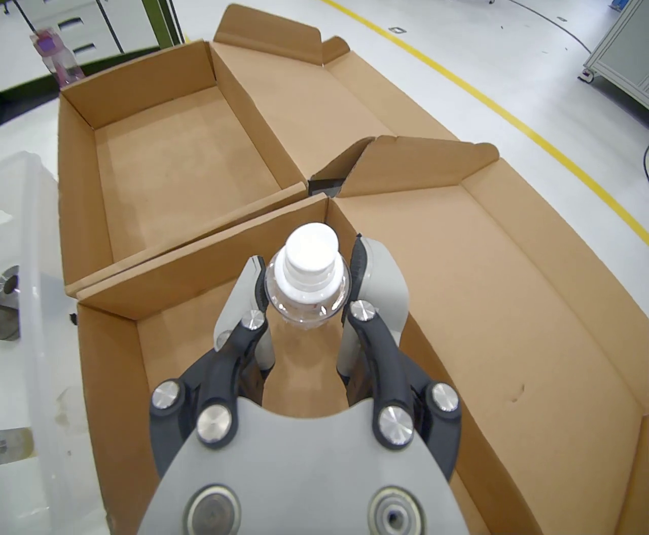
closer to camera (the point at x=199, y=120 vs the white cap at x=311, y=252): The white cap at x=311, y=252
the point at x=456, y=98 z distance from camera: 1.399 metres
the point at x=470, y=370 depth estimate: 0.155 metres
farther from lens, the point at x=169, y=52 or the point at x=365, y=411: The point at x=169, y=52
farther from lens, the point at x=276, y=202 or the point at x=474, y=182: The point at x=474, y=182
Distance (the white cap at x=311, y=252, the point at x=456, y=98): 1.834 metres
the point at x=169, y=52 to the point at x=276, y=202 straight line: 0.320 metres
